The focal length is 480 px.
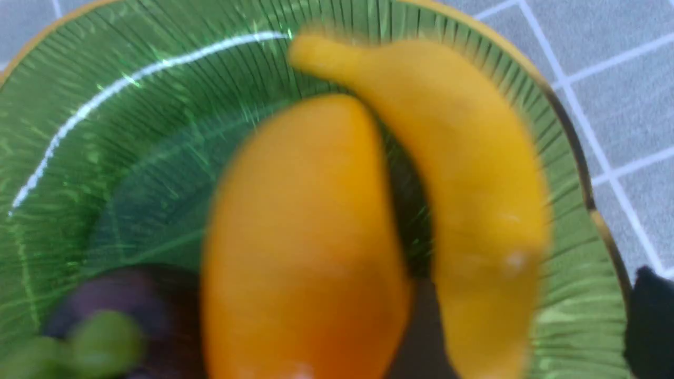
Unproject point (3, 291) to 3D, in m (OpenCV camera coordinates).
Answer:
(-0.141, 0.039, 0.196)

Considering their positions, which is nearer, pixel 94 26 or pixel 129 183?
pixel 94 26

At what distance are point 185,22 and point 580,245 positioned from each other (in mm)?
163

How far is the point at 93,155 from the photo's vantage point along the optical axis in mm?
205

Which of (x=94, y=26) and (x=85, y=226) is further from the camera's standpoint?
(x=85, y=226)

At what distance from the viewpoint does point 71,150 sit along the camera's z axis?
0.200m

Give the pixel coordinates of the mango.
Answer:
(300, 237)

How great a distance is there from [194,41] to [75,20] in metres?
0.044

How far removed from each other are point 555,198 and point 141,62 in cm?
16.4

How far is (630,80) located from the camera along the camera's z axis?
0.598 ft

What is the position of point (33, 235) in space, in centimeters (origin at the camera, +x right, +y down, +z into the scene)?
(-13.2, 1.5, 20.1)

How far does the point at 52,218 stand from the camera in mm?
204

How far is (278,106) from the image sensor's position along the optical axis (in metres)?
0.201

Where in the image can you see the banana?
[474,173]

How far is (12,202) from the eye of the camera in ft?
0.640

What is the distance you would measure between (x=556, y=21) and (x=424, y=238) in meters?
0.102

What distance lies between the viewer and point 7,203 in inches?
7.65

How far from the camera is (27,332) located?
20.1cm
